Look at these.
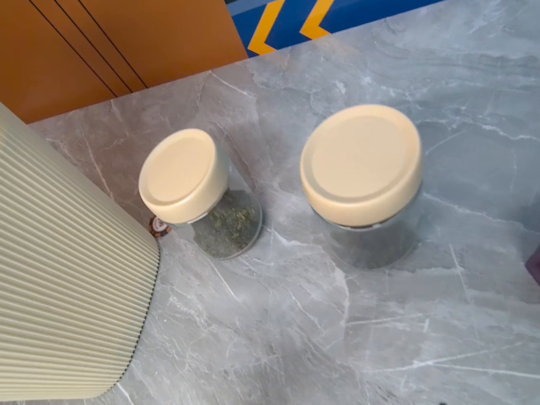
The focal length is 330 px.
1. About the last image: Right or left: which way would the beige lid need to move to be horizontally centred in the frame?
Right.
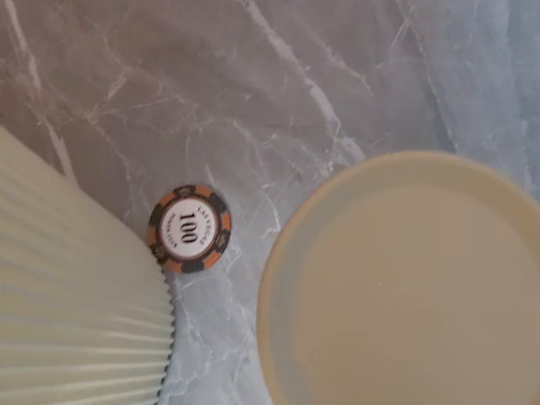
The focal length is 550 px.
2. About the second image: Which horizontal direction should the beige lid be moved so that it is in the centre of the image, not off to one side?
Left.
